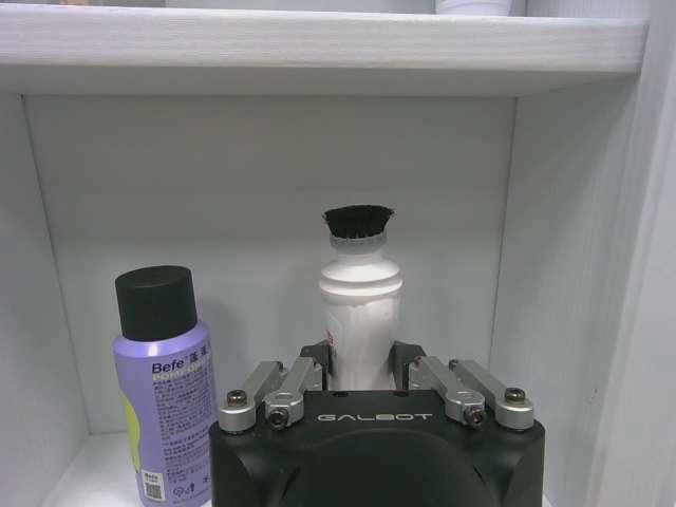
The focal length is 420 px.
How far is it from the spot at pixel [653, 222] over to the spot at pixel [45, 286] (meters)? around 0.282 metres
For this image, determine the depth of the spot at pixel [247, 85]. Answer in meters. around 0.172 metres
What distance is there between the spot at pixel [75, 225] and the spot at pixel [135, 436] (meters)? around 0.119 metres
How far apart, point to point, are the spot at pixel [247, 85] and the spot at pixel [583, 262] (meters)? around 0.163 metres
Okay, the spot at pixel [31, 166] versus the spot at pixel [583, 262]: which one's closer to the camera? the spot at pixel [583, 262]
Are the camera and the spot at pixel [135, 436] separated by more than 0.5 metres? nope
